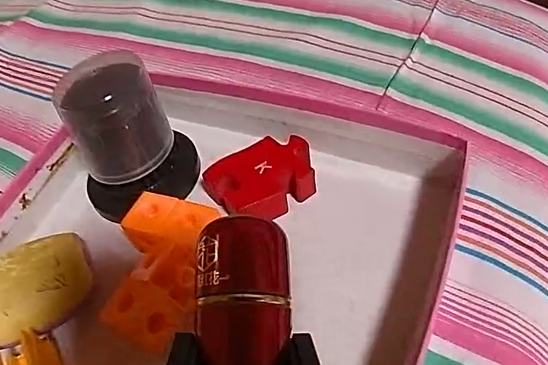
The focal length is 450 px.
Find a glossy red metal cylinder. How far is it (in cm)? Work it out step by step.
Location: (243, 338)
Endpoints: (200, 352), (283, 352)
Size in the image = 283 − 200 = 83 px
True size ≈ 2.0 cm
Distance from the camera = focal length × true size ÷ size in the image = 450 × 2.0 ÷ 83 = 10.8 cm
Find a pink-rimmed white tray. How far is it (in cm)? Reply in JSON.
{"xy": [429, 227], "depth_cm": 18.1}
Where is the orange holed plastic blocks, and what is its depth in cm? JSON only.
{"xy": [155, 279], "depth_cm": 16.4}
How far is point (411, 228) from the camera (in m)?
0.18
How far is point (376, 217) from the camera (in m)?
0.19
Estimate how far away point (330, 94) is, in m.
0.23
